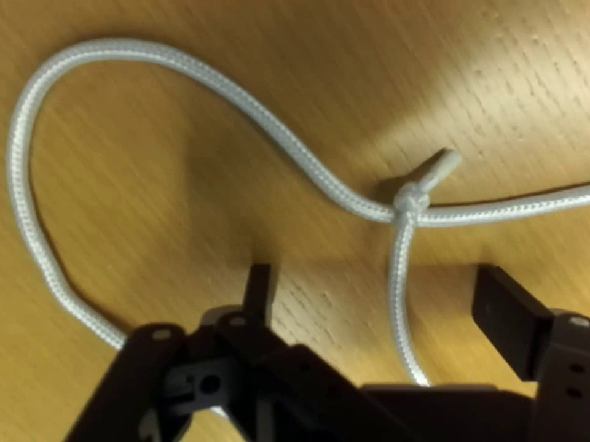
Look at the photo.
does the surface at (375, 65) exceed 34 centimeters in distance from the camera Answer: nope
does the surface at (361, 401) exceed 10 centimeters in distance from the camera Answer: nope
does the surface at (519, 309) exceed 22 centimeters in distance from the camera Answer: nope
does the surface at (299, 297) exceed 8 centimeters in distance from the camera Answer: yep
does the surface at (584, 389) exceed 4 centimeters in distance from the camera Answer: yep
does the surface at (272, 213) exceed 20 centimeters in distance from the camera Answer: nope
